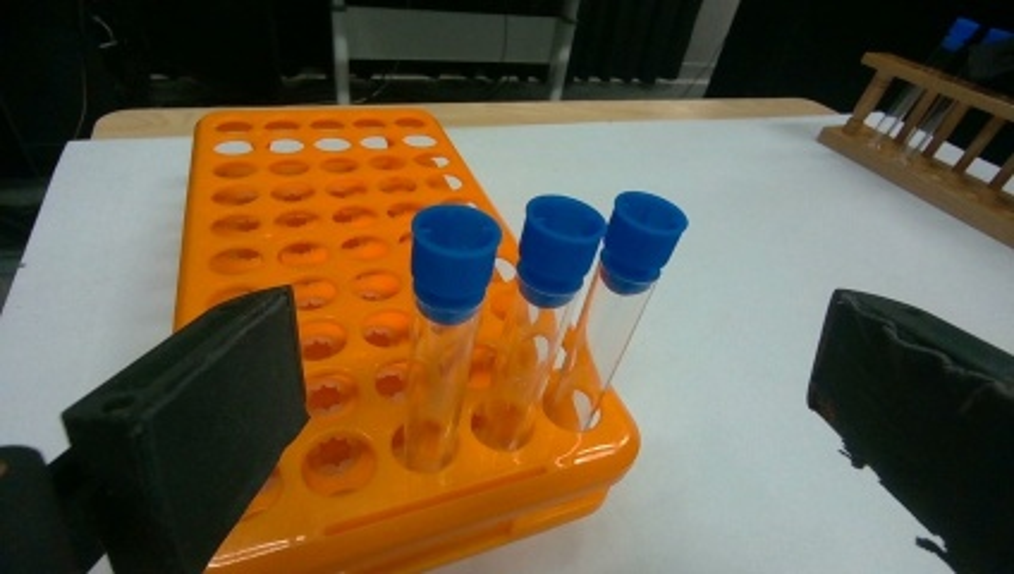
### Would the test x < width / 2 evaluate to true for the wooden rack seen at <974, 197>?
no

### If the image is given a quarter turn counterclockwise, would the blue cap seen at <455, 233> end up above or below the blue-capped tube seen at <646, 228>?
below

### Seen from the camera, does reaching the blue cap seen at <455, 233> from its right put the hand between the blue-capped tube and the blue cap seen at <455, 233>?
yes

